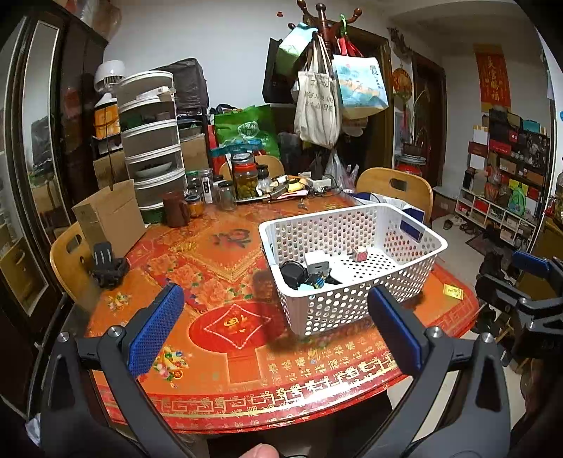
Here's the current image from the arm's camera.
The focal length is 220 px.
How far is the small red cube at (x=361, y=254) from where the picture was taken?
A) 51 cm
B) 109 cm
C) 235 cm
D) 23 cm
=> A
At what distance from the camera does the black holder at (x=106, y=268) appear?
A) 22 cm
B) 47 cm
C) 204 cm
D) 98 cm
=> B
Which is closer: the yellow packet at (x=454, y=291), the cardboard box at (x=109, y=218)?
A) the yellow packet
B) the cardboard box
=> A
How far away does the red patterned table at (x=218, y=282) sit from the point where this was shot?
A) 96 cm
B) 50 cm
C) 185 cm
D) 357 cm
=> B
How far does the surface at (x=441, y=103) lie from the point of view of this shot?
A) 453 cm
B) 306 cm
C) 139 cm
D) 206 cm
=> D
From where this photo was taken, how far away is the white perforated basket at (x=352, y=310)?
A) 31 cm
B) 81 cm
C) 130 cm
D) 50 cm
=> A
Taking 35 cm as the threshold, is the brown mug at (x=176, y=211) beyond it from the camera?
A) No
B) Yes
=> B
